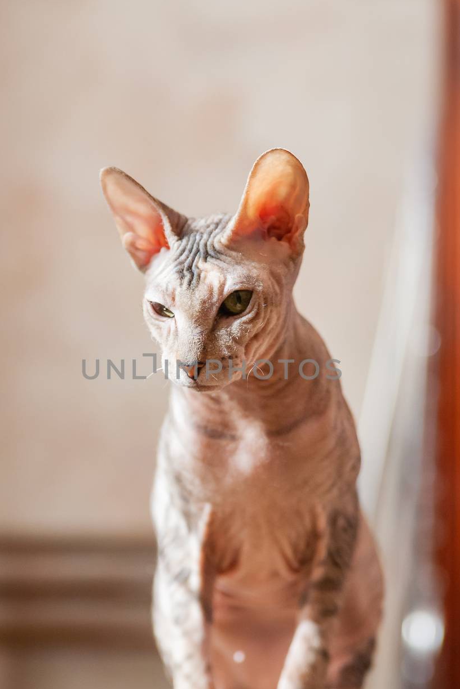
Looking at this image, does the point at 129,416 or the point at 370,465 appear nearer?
the point at 370,465

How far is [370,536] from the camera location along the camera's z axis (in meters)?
0.57

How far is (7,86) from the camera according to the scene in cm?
195

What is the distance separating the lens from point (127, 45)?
74.8 inches

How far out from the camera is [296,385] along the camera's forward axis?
1.55ft

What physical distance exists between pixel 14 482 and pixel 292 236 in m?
1.68

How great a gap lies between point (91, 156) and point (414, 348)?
34.7 inches

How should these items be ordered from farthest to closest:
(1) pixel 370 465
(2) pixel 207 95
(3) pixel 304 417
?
(2) pixel 207 95, (1) pixel 370 465, (3) pixel 304 417

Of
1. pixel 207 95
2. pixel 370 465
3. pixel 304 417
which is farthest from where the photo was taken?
pixel 207 95

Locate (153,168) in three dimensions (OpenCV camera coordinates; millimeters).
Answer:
(-155, -358, 1611)

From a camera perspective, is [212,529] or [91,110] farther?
[91,110]

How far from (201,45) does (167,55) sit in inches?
3.4

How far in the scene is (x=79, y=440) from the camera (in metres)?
1.93

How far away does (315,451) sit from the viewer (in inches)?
18.6

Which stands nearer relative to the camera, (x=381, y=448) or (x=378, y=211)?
(x=381, y=448)

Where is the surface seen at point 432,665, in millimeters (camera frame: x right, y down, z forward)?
(388, 617, 1509)

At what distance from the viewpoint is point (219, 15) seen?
1920mm

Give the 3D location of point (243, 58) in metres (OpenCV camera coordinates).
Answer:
(0.03, -0.68, 1.91)

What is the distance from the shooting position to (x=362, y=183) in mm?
1836

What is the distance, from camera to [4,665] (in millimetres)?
1936

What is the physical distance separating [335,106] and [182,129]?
359 millimetres

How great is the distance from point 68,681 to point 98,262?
102 centimetres

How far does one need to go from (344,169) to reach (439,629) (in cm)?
101
